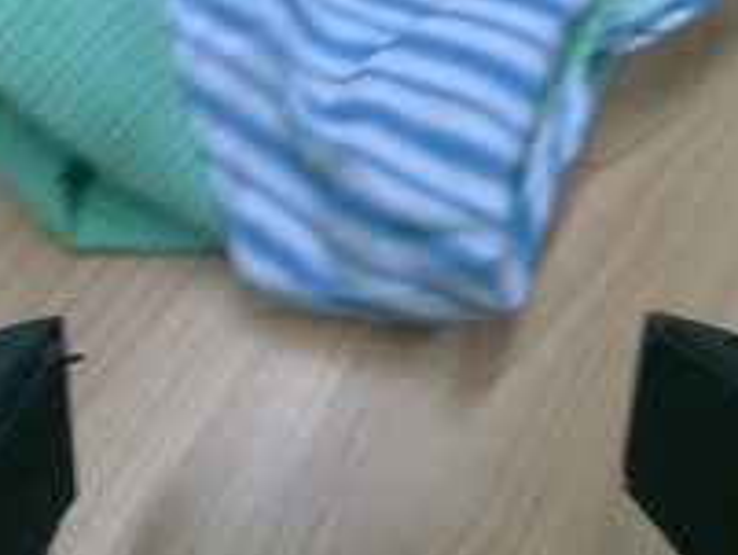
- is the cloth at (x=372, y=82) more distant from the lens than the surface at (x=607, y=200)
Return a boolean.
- False
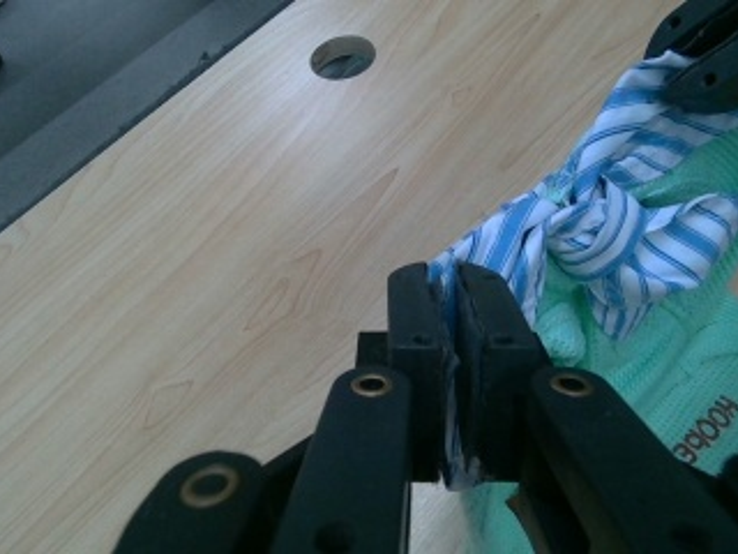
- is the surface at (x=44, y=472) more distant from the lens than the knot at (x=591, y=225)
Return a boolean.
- True
